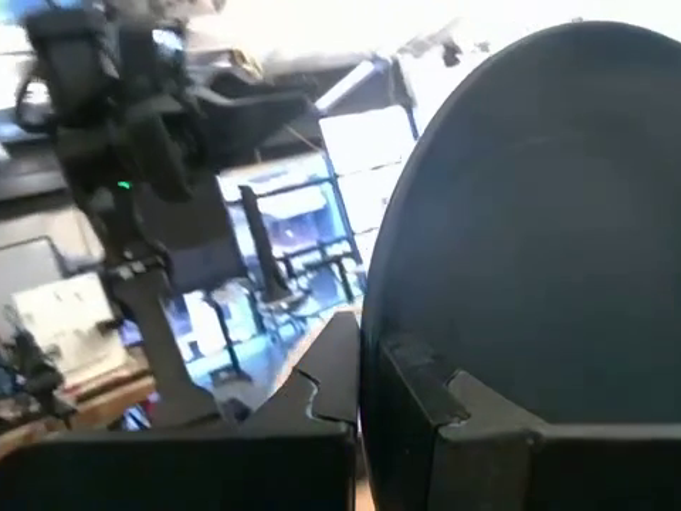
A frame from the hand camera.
What depth would a depth sensor at the camera report for the spot at (301,26)? A rough figure will do.
about 365 cm
Which of the spot at (192,117) and the spot at (43,88) is at the greater distance from the camera?
the spot at (43,88)
Please compare the spot at (108,114) and the spot at (606,159) and say which is nearer to the camera.
the spot at (606,159)
For the spot at (456,220) and the spot at (352,315), how much farther from the camera is the first? A rough figure will do.
about 3 cm
